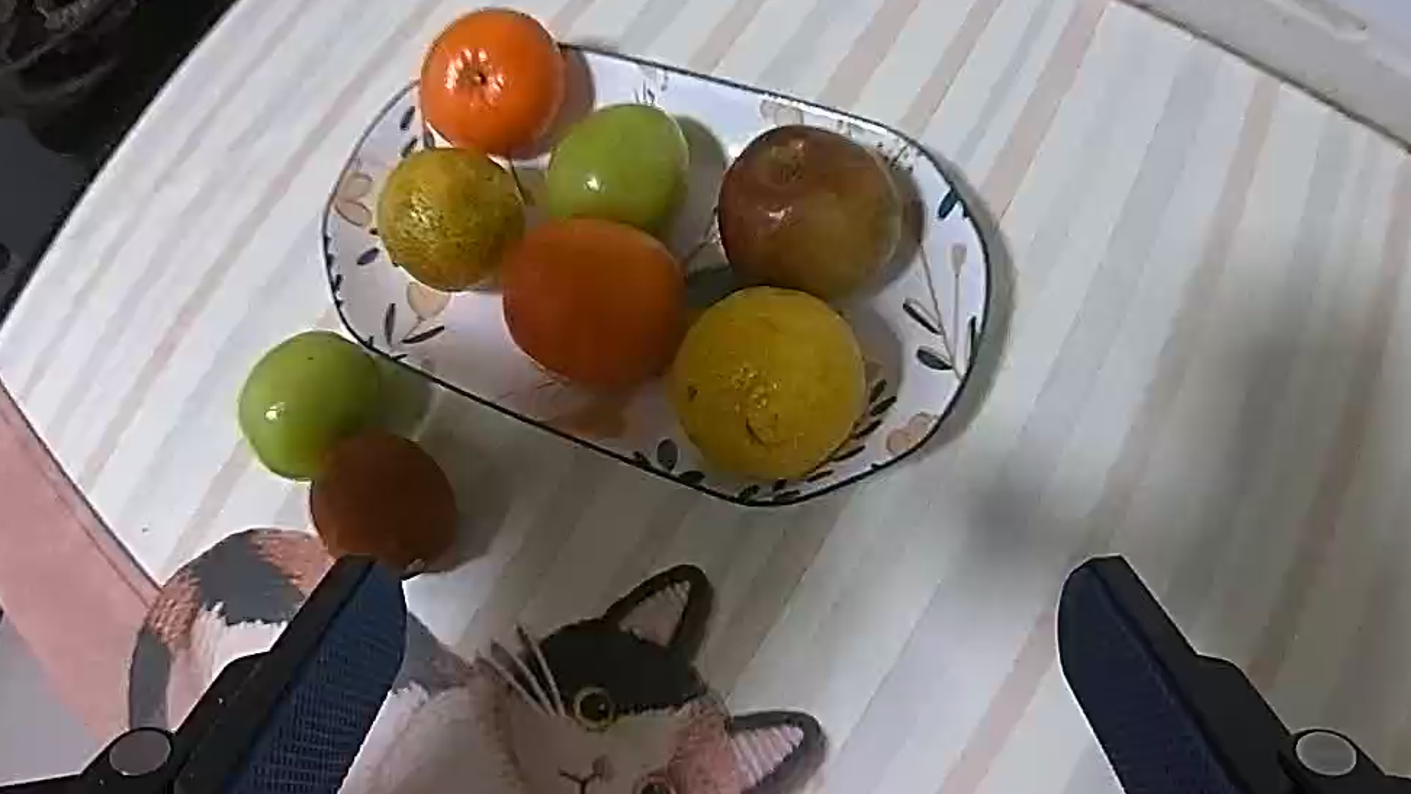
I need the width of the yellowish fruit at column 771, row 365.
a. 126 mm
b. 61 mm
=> b
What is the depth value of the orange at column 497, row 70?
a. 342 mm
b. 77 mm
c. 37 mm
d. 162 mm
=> a
